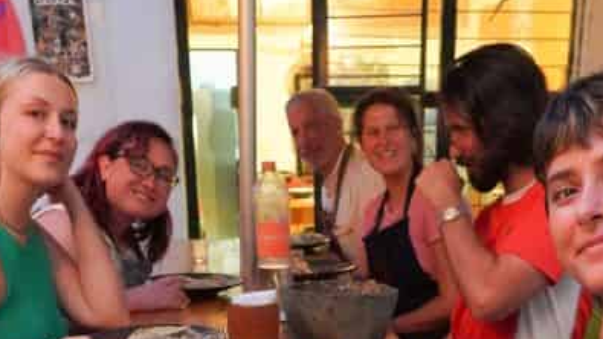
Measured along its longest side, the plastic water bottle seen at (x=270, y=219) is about 0.22 m.
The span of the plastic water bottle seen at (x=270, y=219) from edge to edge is 0.07 m.
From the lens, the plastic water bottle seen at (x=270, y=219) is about 2.14 m away.
